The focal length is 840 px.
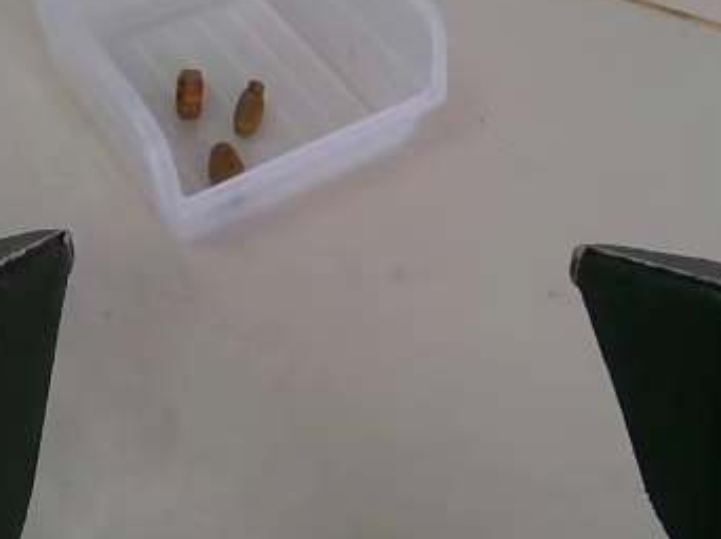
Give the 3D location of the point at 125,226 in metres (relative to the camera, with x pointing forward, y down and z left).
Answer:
(0.251, -0.013, 0.073)

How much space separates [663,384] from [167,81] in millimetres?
226

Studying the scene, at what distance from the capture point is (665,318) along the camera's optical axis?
0.090 metres

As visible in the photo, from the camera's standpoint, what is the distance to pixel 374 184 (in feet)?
0.924

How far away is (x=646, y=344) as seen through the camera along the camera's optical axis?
9.4cm

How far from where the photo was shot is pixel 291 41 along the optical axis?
0.307 m

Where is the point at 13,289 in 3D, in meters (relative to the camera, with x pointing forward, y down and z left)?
(0.079, 0.002, 0.034)

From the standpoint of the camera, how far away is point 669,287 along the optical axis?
0.088 metres

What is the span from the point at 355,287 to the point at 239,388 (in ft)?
0.160

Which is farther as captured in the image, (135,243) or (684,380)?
(135,243)

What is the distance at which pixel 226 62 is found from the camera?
0.294 m

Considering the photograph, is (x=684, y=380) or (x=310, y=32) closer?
(x=684, y=380)

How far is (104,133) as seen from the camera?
0.269 metres

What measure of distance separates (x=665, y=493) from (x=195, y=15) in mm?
261

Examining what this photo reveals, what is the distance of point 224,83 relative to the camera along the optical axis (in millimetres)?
288

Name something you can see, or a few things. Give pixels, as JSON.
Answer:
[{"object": "box", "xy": [95, 1]}]

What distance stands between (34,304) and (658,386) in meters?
0.066
